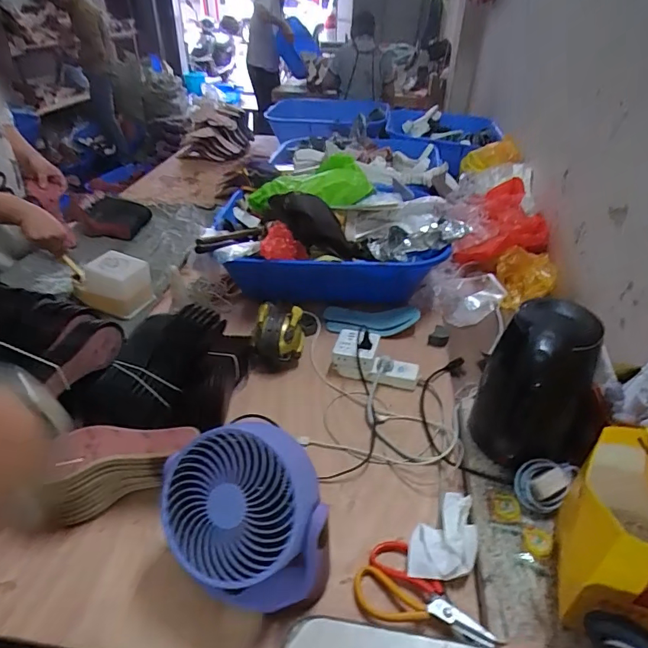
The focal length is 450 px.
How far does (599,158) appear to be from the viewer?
1.055 m

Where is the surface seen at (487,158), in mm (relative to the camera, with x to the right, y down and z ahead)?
(625, -631, 1716)

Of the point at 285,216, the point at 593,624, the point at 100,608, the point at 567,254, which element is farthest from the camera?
the point at 567,254

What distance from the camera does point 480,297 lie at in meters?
1.202

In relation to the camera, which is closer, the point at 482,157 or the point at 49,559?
the point at 49,559

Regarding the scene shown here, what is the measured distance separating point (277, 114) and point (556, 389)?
1.776 metres

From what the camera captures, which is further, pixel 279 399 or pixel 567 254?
pixel 567 254

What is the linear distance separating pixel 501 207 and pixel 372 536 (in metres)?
1.095

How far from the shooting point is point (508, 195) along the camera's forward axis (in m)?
1.394

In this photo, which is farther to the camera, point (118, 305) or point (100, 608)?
point (118, 305)

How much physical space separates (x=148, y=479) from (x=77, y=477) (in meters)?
0.103

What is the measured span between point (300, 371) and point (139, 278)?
0.457m

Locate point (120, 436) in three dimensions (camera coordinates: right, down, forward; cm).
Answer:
(-31.1, 17.1, 68.6)

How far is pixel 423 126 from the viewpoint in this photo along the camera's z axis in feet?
7.171

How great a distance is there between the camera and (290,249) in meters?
0.999

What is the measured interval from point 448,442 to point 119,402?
58.4 centimetres

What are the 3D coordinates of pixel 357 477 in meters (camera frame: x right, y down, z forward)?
(0.055, 0.252, 0.736)

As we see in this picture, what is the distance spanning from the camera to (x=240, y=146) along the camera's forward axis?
6.077 ft

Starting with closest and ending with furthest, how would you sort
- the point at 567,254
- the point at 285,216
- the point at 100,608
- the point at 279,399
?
the point at 100,608
the point at 279,399
the point at 285,216
the point at 567,254

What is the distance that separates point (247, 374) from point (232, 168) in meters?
1.055

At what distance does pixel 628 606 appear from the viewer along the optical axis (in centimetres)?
48.5

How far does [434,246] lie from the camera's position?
3.369 ft

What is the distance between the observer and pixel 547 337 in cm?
59.1
